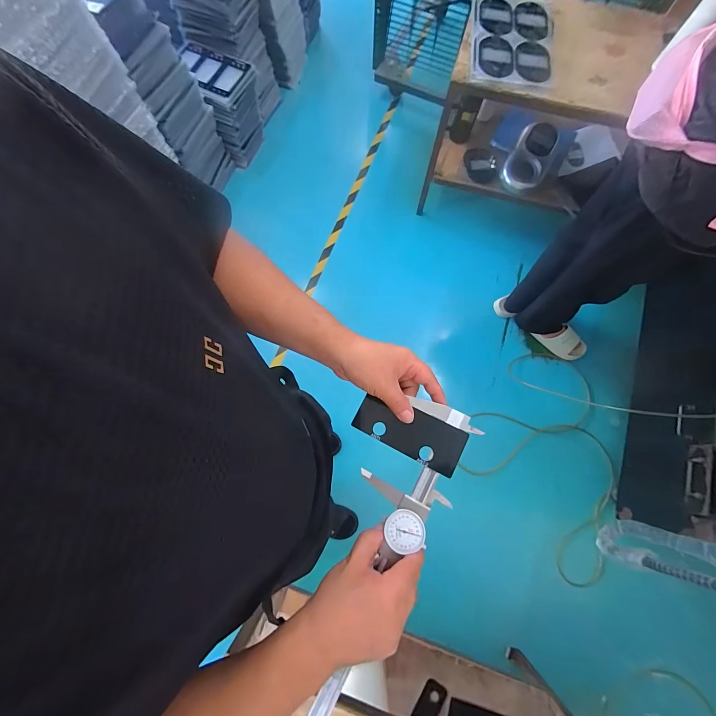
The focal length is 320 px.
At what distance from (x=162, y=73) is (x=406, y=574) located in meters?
1.606

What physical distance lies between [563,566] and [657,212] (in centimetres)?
121.6

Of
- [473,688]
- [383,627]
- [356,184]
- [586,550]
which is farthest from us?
[356,184]

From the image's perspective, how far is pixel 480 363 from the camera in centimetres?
147.3

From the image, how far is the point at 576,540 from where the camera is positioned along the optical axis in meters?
1.219

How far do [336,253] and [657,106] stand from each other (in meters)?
1.891

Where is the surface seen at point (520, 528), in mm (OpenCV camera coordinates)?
(662, 696, 1317)

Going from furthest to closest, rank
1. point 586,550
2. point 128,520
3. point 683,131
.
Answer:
point 586,550 → point 683,131 → point 128,520

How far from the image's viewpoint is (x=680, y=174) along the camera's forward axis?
59.0cm

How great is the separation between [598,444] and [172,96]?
2.092 m

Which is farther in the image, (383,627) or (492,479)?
(492,479)

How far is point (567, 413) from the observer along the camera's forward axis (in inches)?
50.86

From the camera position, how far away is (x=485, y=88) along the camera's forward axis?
1.005 metres

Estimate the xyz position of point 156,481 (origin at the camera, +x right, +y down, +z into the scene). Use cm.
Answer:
(-11.8, 7.3, 19.0)

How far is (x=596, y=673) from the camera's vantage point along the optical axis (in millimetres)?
1095

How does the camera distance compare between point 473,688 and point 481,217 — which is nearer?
point 473,688

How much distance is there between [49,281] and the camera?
0.149 metres

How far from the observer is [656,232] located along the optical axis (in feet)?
2.283

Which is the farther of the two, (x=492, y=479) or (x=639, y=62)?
(x=492, y=479)

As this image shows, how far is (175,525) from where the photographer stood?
0.206m

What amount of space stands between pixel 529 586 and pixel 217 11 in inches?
97.88

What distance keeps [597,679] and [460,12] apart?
2.747 metres

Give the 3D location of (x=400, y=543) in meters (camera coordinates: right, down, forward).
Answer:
(0.045, 0.197, 0.343)
